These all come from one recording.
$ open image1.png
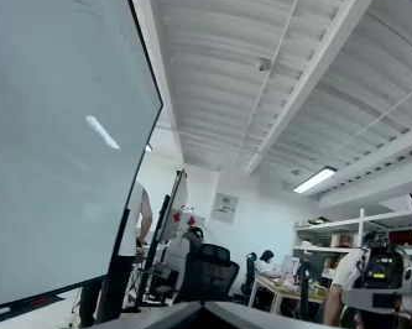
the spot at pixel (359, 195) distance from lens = 247 cm
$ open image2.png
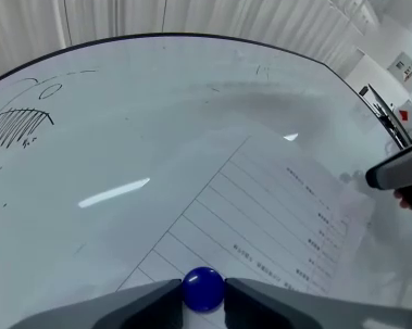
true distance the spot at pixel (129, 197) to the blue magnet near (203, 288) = 8 cm
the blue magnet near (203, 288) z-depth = 8 cm
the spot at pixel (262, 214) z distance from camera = 13 cm
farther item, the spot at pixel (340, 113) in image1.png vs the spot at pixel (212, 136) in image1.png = the spot at pixel (212, 136) in image1.png
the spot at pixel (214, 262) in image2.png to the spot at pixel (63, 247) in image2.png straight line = 11 cm
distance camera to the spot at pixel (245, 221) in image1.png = 321 cm
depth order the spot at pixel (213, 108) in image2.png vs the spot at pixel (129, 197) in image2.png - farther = the spot at pixel (213, 108) in image2.png
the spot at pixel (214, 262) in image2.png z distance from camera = 10 cm
